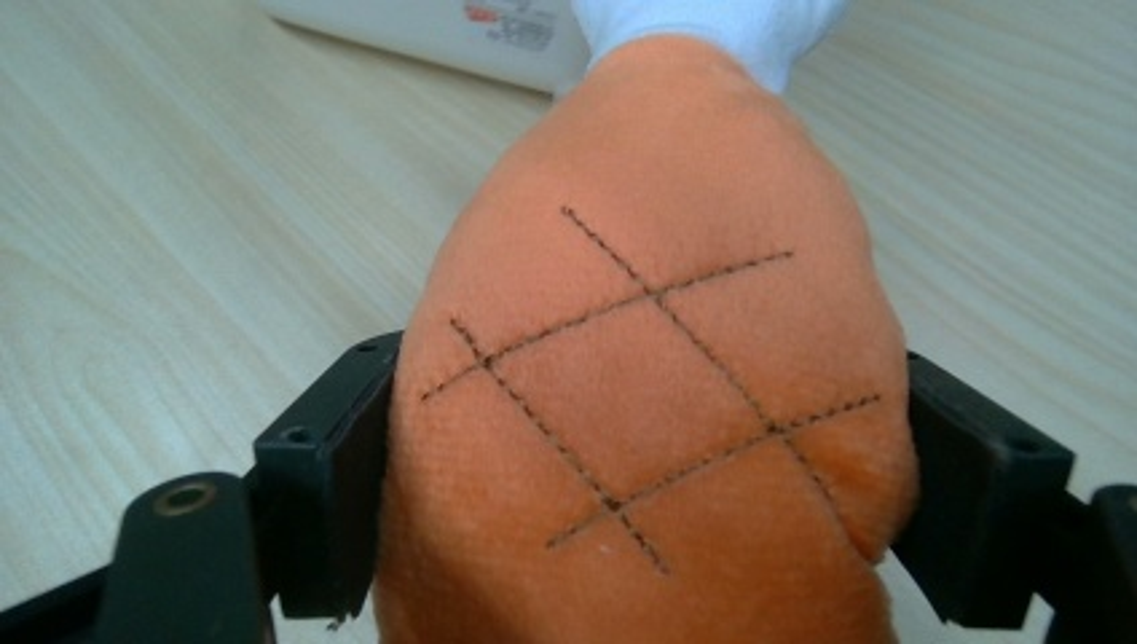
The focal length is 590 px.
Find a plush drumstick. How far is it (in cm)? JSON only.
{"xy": [650, 489], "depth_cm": 6.3}
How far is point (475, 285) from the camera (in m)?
0.072
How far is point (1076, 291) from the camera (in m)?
0.171
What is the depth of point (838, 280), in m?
0.070
